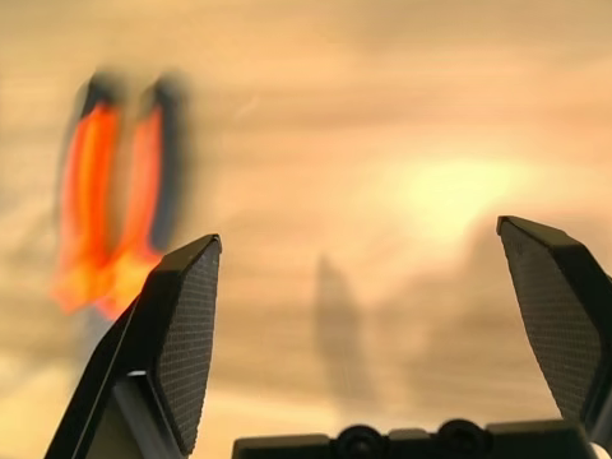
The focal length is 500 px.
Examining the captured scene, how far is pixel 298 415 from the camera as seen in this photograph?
0.717ft

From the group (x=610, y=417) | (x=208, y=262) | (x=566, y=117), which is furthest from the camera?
(x=566, y=117)

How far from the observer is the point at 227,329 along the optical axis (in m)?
0.232

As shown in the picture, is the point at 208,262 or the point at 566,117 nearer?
the point at 208,262

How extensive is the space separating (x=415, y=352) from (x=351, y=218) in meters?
0.061

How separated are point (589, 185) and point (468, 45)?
72 mm

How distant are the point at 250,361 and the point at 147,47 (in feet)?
0.533

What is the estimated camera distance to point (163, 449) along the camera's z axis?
0.087 m

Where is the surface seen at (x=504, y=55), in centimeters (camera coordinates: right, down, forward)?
(7.8, -6.9, 19.2)

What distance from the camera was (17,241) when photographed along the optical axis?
0.270 metres

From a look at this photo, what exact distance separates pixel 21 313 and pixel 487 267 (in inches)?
9.09

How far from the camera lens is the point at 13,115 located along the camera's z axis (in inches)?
10.95

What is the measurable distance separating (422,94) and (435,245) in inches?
2.45

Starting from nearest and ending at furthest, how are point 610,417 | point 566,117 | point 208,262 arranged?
point 610,417
point 208,262
point 566,117

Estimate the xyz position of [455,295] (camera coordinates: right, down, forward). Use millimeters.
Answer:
(60, 26, 198)

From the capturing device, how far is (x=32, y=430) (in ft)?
0.847

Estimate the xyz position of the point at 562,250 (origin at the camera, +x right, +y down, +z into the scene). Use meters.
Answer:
(0.050, 0.004, 0.095)

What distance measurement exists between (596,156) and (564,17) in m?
0.055

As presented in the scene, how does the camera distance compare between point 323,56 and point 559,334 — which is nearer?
point 559,334

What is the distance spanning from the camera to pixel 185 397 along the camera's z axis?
0.093 metres

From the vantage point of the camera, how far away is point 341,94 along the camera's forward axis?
218 mm

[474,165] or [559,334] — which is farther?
[474,165]

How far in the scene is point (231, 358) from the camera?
230mm
